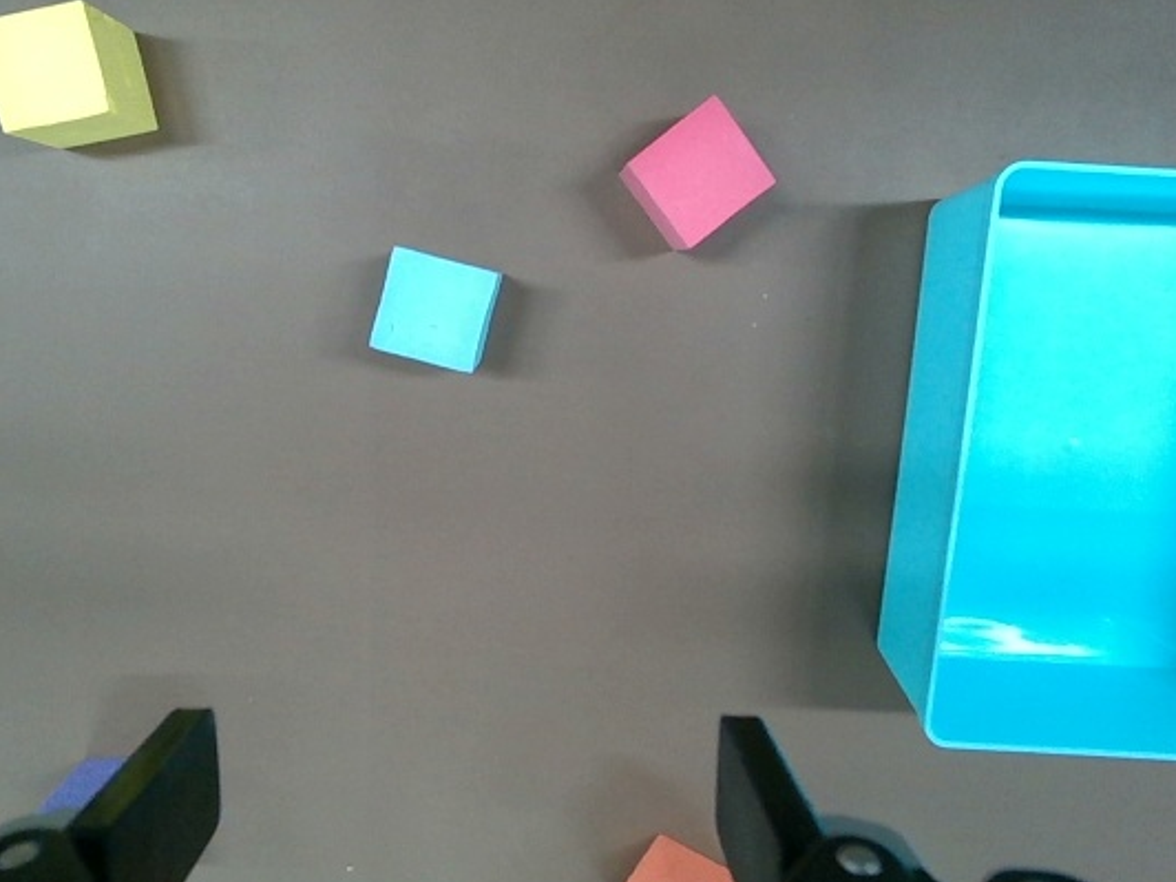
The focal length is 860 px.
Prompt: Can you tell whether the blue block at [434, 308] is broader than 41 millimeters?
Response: yes

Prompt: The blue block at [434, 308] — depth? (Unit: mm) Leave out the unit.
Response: 487

